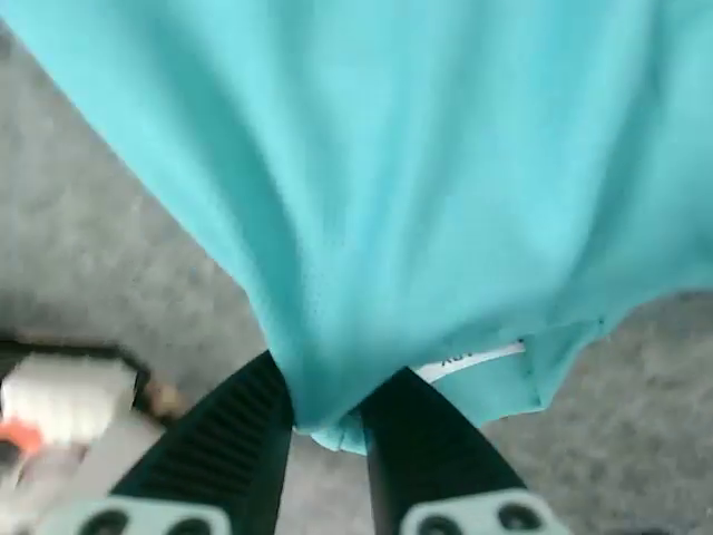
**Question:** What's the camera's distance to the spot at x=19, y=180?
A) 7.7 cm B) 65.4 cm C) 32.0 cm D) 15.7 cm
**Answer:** D) 15.7 cm

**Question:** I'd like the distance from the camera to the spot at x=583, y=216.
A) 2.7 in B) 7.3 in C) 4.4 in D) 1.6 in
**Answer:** C) 4.4 in

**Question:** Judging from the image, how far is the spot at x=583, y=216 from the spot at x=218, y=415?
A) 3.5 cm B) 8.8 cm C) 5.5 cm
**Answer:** B) 8.8 cm

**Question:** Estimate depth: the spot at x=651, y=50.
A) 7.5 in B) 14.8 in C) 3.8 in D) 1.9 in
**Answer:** C) 3.8 in

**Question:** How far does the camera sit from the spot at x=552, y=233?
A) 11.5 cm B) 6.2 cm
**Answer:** A) 11.5 cm

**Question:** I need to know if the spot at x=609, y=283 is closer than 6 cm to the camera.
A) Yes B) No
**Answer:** B) No

